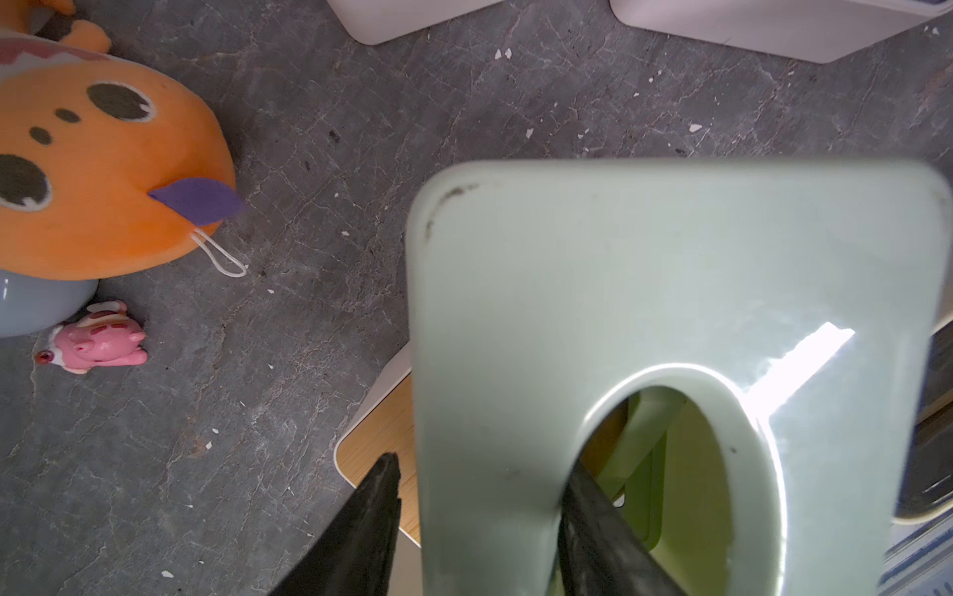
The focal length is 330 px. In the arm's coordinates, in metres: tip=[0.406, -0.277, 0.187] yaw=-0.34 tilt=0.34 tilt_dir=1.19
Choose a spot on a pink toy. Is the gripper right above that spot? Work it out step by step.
Pink toy: at (101, 340)
Where the gripper would land: (472, 323)
Error right in the image ≈ -0.254 m
Error up in the image ≈ -0.002 m
Image right, in the arm's axes = (cos(yaw), sin(yaw)) = (cos(-0.34), sin(-0.34)) = (0.943, -0.333)
Image up, in the arm's axes = (-sin(yaw), cos(yaw)) = (0.333, 0.943)
Move = error right * image right + error up * image up = -0.254 * (0.943, -0.333) + (-0.002) * (0.333, 0.943) = (-0.240, 0.083) m
Goal = tip + move = (0.406, -0.277) + (-0.240, 0.083) = (0.166, -0.194) m
Distance to move = sqrt((-0.240)^2 + 0.083^2) = 0.254 m
Lined up (within 0.02 m)? 0.254 >= 0.02, so no
